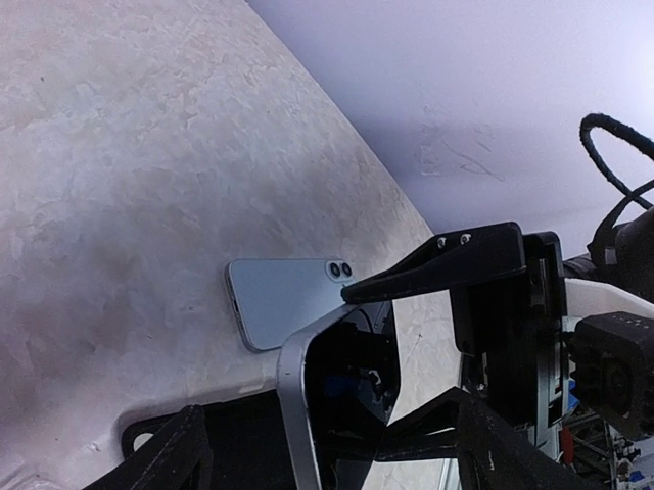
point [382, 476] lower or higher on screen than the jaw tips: Lower.
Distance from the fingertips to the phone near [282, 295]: 19.1 cm.
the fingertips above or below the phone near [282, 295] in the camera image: Below.
